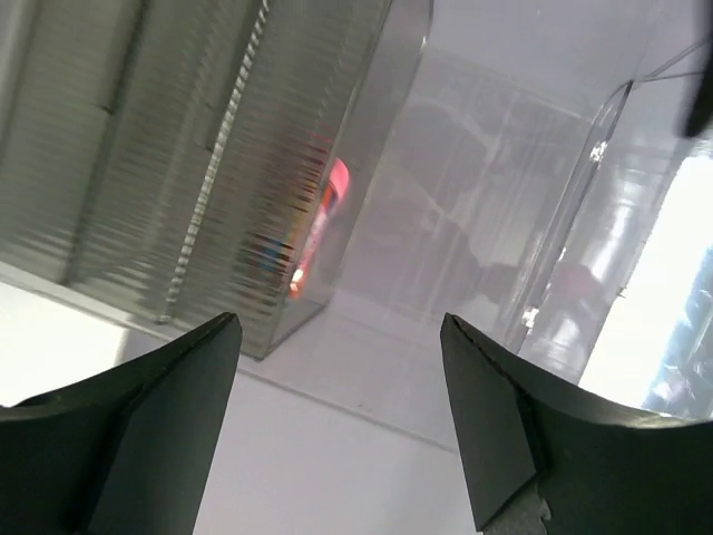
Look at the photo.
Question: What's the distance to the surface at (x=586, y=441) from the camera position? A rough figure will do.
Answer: 2 in

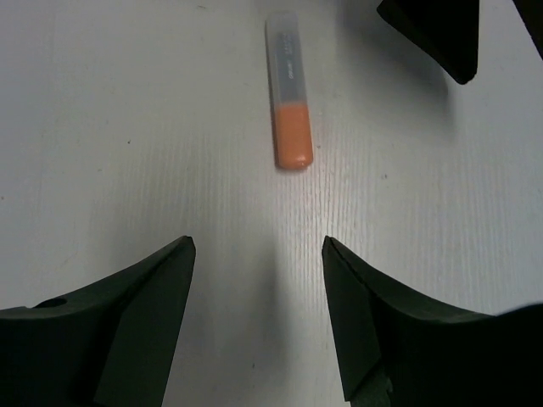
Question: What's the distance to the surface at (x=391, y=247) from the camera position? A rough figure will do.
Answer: 9 in

